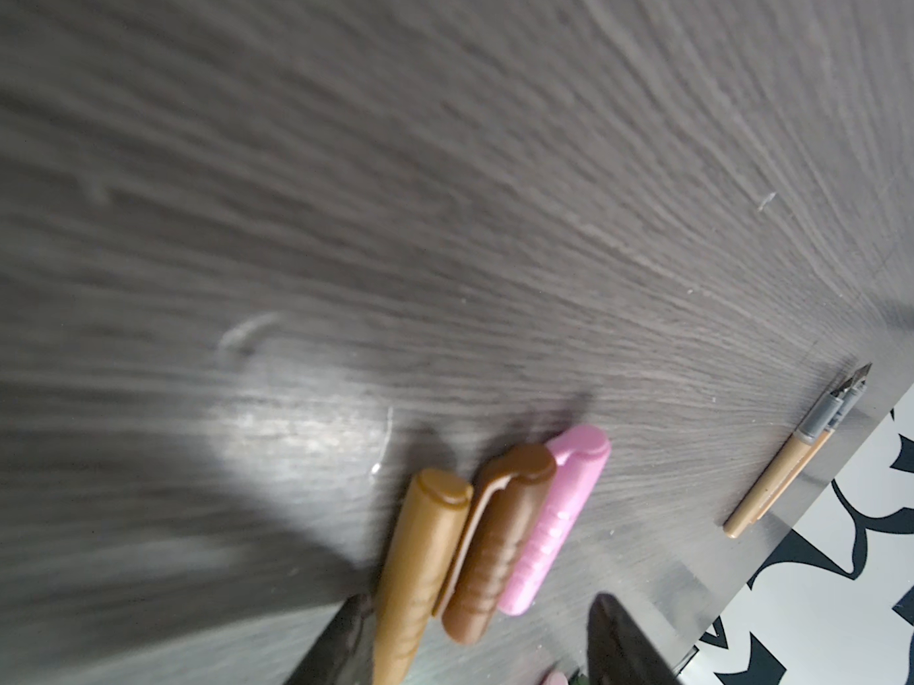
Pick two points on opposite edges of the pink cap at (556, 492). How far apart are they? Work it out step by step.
Real span: about 5.9 cm
Endpoints: (497, 611), (590, 425)
Apparent span = sqrt((590 - 497)^2 + (611 - 425)^2) = 208 px
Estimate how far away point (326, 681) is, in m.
0.069
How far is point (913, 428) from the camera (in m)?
0.589
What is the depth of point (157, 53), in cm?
3.9
